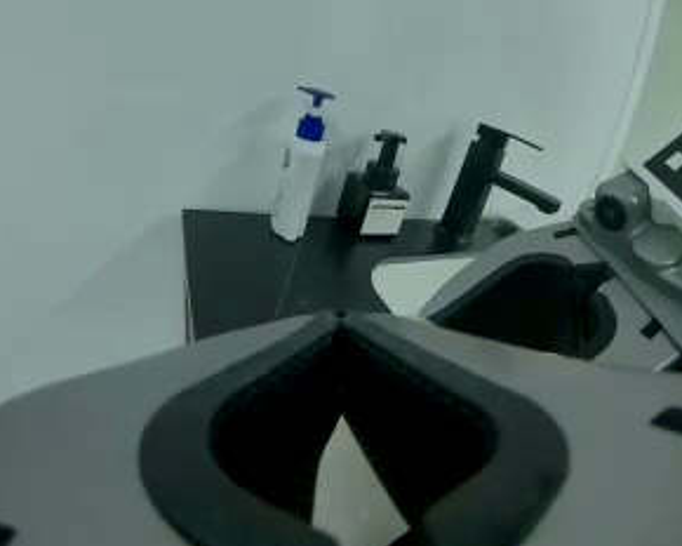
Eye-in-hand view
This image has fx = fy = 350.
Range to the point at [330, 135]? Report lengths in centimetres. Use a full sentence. In camera coordinates, the point at [330, 135] has a depth of 41.8 cm.
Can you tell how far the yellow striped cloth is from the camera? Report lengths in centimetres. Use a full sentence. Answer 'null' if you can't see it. null
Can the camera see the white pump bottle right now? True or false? true
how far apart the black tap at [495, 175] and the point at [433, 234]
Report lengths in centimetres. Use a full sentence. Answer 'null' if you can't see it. A string stretched from the black tap at [495, 175] to the point at [433, 234] would measure 12.3 cm.
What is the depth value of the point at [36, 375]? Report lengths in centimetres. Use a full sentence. In this image, the depth of the point at [36, 375] is roughly 45.4 cm.
